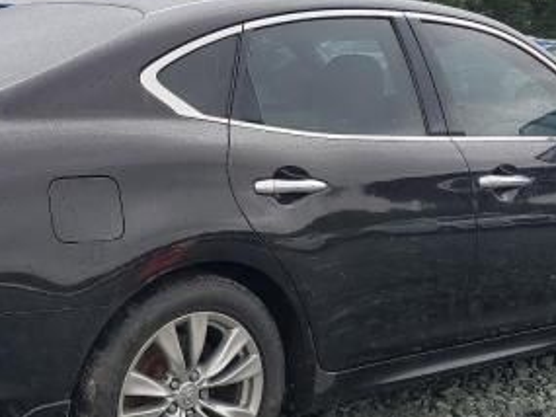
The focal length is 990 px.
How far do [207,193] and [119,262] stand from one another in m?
0.35

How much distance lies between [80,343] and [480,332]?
1.64 meters

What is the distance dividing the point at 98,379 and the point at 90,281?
0.28 m

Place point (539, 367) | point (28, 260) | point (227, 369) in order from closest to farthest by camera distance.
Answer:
point (28, 260) < point (227, 369) < point (539, 367)

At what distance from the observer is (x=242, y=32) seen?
10.2 feet

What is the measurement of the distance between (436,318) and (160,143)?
4.08 ft

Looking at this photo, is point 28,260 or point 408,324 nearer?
point 28,260

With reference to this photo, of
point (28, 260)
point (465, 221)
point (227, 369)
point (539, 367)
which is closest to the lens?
point (28, 260)

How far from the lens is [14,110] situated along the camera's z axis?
8.54 feet

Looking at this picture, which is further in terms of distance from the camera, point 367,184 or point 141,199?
point 367,184

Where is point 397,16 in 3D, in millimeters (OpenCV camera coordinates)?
(419, -682, 3590)

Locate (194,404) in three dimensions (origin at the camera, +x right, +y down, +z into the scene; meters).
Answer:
(-0.25, 0.58, 2.86)

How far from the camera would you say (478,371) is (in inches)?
155

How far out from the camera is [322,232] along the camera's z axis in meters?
3.05

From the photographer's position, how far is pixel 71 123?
265 cm

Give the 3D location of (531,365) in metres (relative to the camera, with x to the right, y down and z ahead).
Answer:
(1.11, 0.69, 4.40)

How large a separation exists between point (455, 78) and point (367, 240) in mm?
836

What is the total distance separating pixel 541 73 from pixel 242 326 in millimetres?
1824

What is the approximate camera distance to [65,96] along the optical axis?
8.82ft

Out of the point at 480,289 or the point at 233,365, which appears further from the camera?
the point at 480,289

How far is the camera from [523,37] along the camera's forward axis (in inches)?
158

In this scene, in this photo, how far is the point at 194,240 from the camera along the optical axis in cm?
274

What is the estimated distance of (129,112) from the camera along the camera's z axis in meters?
2.78
